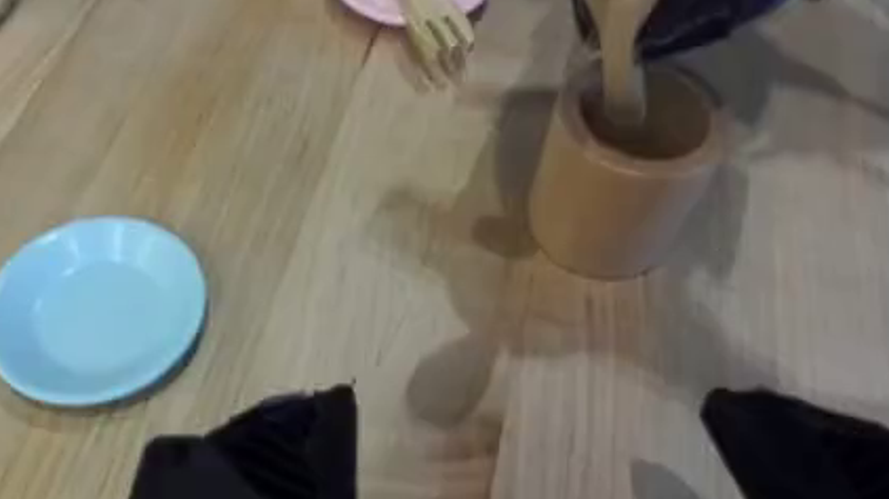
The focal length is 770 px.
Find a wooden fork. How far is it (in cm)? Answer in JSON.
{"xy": [432, 28], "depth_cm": 34.1}
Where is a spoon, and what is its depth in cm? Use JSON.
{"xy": [611, 57], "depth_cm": 22.5}
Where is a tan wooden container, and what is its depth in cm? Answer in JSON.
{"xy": [618, 163], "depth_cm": 24.7}
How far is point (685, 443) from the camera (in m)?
0.26
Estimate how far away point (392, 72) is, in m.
0.35
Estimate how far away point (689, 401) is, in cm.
26.9
